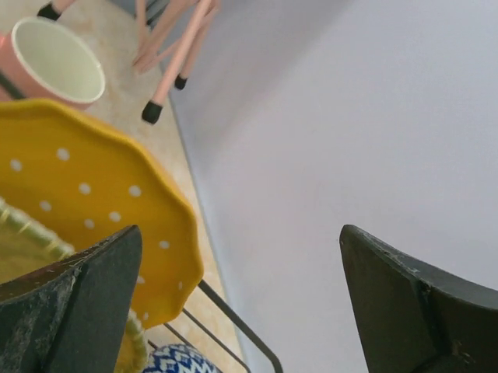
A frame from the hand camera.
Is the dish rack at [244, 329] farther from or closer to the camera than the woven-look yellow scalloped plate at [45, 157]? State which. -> Farther
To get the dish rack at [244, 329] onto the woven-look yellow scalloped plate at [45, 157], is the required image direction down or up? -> Up
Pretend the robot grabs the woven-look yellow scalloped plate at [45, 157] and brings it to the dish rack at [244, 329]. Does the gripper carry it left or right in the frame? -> Right
